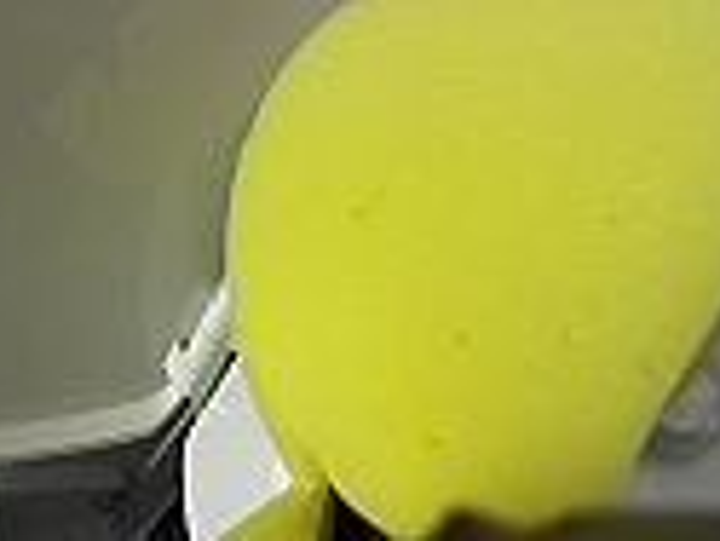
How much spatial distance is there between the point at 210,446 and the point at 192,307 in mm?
82

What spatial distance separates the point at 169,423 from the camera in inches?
11.25

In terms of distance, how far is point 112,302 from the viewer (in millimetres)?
246

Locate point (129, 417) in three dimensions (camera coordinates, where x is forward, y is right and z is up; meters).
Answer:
(0.272, -0.131, -0.084)

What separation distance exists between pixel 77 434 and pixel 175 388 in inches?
2.24

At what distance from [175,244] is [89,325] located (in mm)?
63

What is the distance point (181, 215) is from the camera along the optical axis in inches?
9.43

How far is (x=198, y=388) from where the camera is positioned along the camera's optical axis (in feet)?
0.877

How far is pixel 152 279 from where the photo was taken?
0.818 feet

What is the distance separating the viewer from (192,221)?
244mm

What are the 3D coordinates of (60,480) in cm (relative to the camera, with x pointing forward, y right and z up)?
(75.7, -48.2, -34.0)

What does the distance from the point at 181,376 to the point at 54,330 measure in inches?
2.73

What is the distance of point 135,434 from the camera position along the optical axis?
27.4 centimetres

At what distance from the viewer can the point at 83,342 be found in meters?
0.250

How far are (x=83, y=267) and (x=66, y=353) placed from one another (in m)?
0.052

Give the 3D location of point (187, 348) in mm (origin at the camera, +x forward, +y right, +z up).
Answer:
(266, -94, -43)

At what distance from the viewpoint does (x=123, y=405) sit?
0.900 ft
